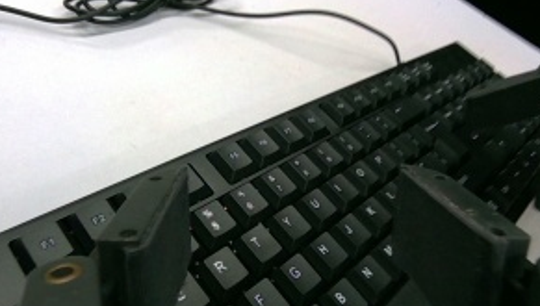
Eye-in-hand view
| camera-nearest of the spot at (91, 141) and the spot at (190, 119) | spot at (91, 141) |
| farther from viewpoint the spot at (49, 97) vs the spot at (60, 236) | spot at (49, 97) |
| farther object (the spot at (513, 115) | the spot at (479, 8)) | spot at (479, 8) |
| straight-line distance the spot at (479, 8) to the spot at (513, 115) (centimetres) | 49.4 |
| point-to-point distance the spot at (91, 141)–the spot at (331, 95) (centimetres) | 14.1 |
| dist the spot at (49, 97) to the spot at (60, 236) (centimetres) | 10.0 |
| estimated depth of the spot at (331, 95) (centimetres) | 25.3 |
